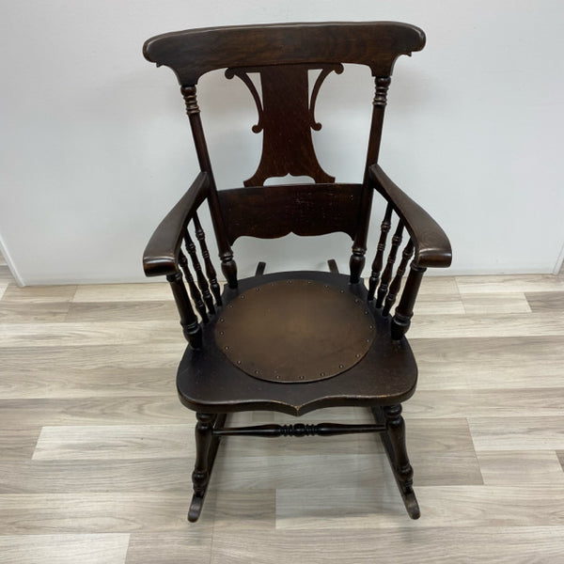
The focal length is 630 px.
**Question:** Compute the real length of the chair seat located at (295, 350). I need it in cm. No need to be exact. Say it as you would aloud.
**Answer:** forty-nine centimetres

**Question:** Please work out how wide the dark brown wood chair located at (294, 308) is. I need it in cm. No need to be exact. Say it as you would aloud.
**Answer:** sixty-seven centimetres

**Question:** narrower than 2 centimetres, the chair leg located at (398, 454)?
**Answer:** nope

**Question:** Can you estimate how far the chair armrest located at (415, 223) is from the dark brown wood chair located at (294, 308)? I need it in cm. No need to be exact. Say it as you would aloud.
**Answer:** thirty-seven centimetres

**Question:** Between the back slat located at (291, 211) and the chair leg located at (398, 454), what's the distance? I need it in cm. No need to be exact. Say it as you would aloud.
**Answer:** sixty-three centimetres

